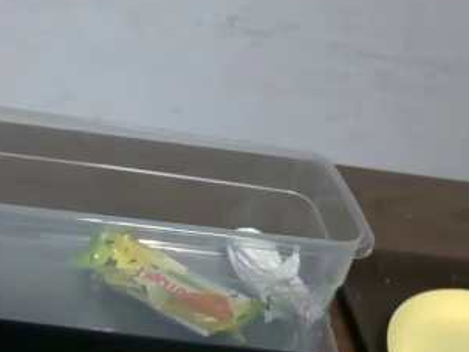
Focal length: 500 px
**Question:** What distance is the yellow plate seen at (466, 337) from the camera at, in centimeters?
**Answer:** I'd say 38.2 centimeters.

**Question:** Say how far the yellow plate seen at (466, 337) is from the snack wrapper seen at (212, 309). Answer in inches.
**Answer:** Approximately 8.3 inches.

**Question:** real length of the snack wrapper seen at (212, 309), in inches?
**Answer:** About 4.0 inches.

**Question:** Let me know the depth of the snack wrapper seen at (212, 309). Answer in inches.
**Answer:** About 11.5 inches from the camera.

